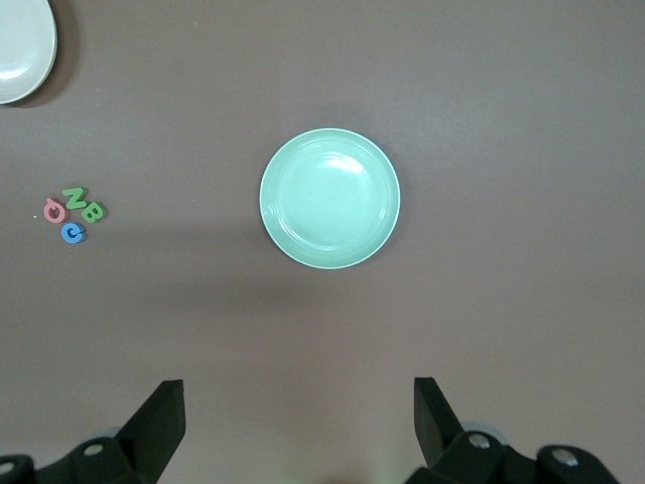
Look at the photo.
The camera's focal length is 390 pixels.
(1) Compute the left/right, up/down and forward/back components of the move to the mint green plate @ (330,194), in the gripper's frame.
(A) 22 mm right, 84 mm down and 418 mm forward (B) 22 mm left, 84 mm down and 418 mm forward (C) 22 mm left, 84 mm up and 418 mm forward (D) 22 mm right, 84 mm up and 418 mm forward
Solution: D
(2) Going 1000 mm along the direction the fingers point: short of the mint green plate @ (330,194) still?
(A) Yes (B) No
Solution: B
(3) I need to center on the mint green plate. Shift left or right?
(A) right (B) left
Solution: A
